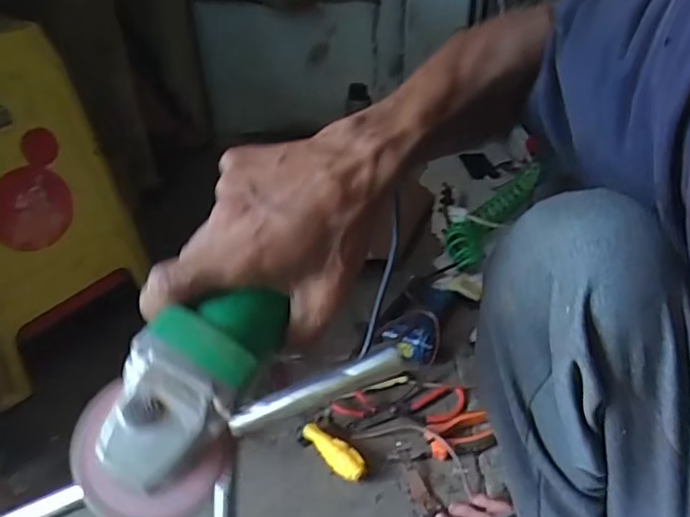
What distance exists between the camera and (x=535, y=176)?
135.5cm

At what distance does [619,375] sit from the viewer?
0.323 m

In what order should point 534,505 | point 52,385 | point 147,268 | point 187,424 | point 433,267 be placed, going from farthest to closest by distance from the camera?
point 433,267, point 147,268, point 52,385, point 534,505, point 187,424

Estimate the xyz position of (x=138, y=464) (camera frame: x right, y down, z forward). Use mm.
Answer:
(-108, 108, 291)

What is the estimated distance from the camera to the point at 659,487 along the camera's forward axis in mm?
369

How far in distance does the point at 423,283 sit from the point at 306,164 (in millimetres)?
734

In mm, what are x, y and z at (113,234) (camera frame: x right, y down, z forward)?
(-361, -38, 862)

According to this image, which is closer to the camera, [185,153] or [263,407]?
[263,407]

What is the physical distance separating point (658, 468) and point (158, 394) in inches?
12.55

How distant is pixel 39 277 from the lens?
31.40 inches

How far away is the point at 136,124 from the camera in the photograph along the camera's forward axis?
1.180m

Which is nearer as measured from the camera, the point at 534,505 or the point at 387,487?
the point at 534,505

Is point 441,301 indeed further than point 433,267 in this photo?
No

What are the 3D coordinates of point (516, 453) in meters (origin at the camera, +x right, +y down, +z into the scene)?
(0.140, 0.160, 0.453)

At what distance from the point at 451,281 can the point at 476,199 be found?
1.399 ft

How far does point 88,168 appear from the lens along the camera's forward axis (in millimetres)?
805

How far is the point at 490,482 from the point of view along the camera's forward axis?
0.705 metres

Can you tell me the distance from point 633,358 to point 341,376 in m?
0.204

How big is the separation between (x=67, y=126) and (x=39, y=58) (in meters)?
0.092

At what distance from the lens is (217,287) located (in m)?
0.303

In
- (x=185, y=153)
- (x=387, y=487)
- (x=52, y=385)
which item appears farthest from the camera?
(x=185, y=153)

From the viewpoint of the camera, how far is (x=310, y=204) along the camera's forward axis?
0.301m

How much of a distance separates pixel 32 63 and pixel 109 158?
1.516 ft
